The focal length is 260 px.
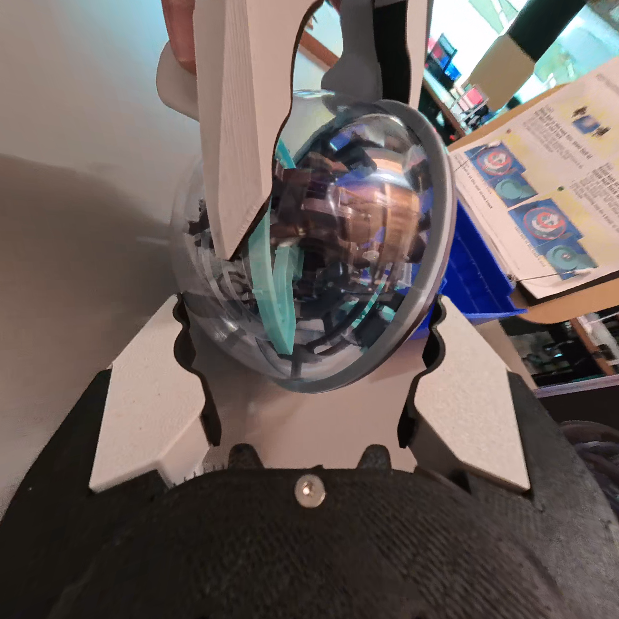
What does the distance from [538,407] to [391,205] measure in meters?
0.081

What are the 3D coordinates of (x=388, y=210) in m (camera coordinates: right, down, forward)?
(0.031, -0.039, 0.103)

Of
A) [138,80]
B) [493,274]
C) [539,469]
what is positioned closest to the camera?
[539,469]

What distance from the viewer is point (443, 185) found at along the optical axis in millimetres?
100

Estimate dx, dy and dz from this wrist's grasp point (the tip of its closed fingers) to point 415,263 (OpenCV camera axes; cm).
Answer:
(4.1, -0.3, -5.1)

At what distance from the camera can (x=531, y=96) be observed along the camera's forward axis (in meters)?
3.908

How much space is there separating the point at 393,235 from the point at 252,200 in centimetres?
5.5

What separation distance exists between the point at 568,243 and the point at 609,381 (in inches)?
7.48

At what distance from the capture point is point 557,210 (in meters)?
0.372

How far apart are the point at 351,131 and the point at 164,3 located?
7.2 cm

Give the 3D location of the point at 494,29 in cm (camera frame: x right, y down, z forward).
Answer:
(284.2, -430.9, 399.2)

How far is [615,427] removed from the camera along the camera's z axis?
10.79 inches

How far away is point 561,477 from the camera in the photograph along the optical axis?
0.182 feet

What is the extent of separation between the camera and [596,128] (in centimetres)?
37.1

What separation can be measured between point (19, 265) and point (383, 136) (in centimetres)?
20.6

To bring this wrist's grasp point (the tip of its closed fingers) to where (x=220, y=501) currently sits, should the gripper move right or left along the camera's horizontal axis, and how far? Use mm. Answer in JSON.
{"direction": "left", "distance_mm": 16}

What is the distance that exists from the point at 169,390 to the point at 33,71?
307mm

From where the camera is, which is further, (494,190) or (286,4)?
(494,190)

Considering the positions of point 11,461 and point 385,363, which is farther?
point 385,363

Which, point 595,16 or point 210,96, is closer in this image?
point 210,96

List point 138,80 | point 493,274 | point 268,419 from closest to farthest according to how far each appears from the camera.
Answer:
point 268,419, point 138,80, point 493,274

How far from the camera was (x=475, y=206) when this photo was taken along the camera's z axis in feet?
1.336

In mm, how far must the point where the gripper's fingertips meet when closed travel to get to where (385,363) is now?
182

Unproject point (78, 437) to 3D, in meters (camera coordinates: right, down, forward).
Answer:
(-0.055, 0.031, 0.062)

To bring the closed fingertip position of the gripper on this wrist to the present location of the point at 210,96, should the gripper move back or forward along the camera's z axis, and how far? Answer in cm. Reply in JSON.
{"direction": "back", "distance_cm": 8.4}

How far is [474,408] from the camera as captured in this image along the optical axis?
0.228 feet

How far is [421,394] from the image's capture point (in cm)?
7.3
